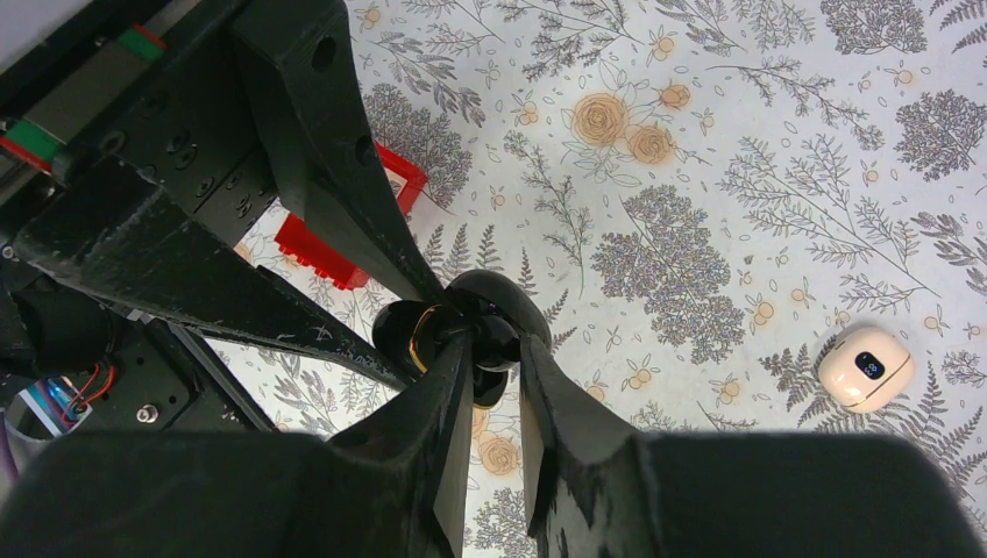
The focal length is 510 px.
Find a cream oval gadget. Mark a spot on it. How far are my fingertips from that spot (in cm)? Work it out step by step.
Where the fingertips would meet: at (495, 346), depth ≈ 14.9 cm
Cream oval gadget: at (868, 365), depth ≈ 32.1 cm
Forward = object depth − fingertip depth = 32.1 − 14.9 = 17.2 cm
Right of the fingertips ≈ 23.9 cm
Down from the fingertips ≈ 3.4 cm
Straight-line distance = √(forward² + right² + down²) = √(17.2² + 23.9² + 3.4²) = 29.6 cm
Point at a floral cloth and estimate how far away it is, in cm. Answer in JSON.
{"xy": [701, 159], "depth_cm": 35.7}
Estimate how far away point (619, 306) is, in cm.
36.0
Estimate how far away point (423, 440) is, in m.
0.074
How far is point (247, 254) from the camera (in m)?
0.389
